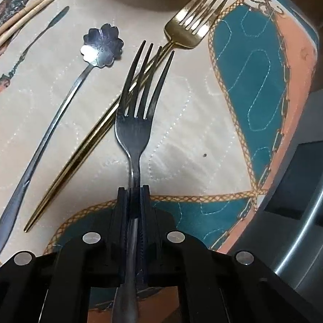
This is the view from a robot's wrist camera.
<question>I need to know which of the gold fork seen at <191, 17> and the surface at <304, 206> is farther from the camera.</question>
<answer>the surface at <304, 206></answer>
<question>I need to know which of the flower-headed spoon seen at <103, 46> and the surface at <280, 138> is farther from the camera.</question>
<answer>the surface at <280, 138></answer>
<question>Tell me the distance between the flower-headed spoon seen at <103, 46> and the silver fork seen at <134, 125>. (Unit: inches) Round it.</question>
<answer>2 in</answer>
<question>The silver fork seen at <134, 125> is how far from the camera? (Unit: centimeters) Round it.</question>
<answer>13 cm</answer>
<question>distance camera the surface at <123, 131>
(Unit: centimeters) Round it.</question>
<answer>13 cm</answer>
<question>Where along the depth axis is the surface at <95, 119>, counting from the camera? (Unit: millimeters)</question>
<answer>126 mm</answer>
